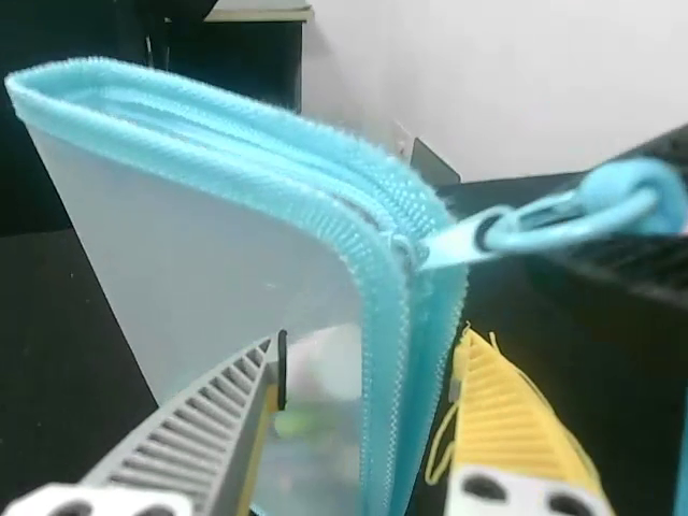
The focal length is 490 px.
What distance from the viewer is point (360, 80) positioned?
1427 millimetres

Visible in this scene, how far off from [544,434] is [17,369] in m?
0.337

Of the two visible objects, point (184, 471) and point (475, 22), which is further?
point (475, 22)

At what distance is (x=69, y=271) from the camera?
15.70 inches

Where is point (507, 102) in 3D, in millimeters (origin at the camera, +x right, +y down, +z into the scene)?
(338, -286, 943)

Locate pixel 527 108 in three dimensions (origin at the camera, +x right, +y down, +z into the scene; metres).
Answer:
(0.359, -0.264, 0.901)

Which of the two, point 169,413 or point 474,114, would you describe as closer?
point 169,413

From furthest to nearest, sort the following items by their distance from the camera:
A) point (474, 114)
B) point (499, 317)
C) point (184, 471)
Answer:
point (474, 114) → point (499, 317) → point (184, 471)

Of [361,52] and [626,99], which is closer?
[626,99]

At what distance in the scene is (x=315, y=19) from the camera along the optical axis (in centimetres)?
140.5

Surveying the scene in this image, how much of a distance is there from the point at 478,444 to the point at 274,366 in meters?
0.051

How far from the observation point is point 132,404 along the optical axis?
0.988 feet

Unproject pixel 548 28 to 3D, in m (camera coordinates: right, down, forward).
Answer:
(0.361, -0.372, 0.817)

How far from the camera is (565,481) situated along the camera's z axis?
79 millimetres

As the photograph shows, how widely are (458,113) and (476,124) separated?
0.068m

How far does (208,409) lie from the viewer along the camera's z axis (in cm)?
10.0

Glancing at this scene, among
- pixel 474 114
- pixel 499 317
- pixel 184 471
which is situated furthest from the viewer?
pixel 474 114

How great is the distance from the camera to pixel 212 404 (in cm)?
10.1

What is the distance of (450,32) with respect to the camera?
1.055 m

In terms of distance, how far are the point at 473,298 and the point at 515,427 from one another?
298 mm

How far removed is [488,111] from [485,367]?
98.0 centimetres

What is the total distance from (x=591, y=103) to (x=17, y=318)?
813 millimetres

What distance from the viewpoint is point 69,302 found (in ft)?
1.216
